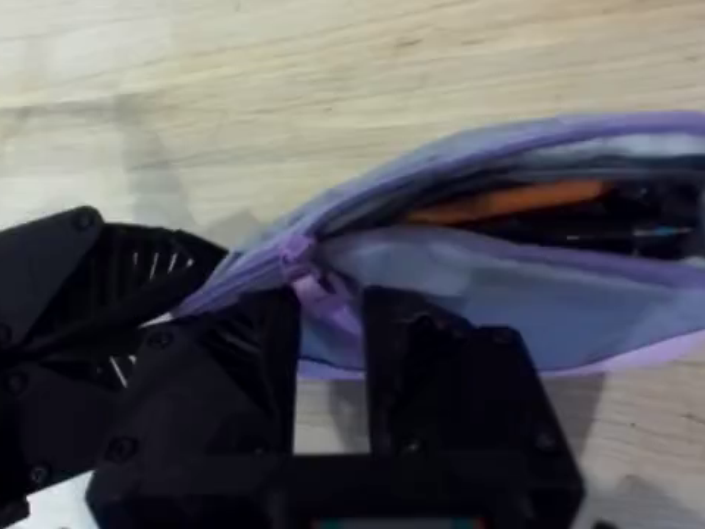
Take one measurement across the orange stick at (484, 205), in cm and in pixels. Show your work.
Physical size ≈ 7.6 cm
Endpoints: (406, 220), (611, 183)
Size in the image = √((611 - 406)² + (220 - 183)²) = 208 px
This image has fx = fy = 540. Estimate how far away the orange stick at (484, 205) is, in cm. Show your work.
Distance = focal length × physical size / size in the image = 540 × 7.6 / 208 = 19.7 cm
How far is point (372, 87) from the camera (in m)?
0.273
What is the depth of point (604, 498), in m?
0.231
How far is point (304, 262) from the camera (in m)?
0.188
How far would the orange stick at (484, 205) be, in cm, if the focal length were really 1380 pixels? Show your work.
Distance = focal length × physical size / size in the image = 1380 × 7.6 / 208 = 50.4 cm
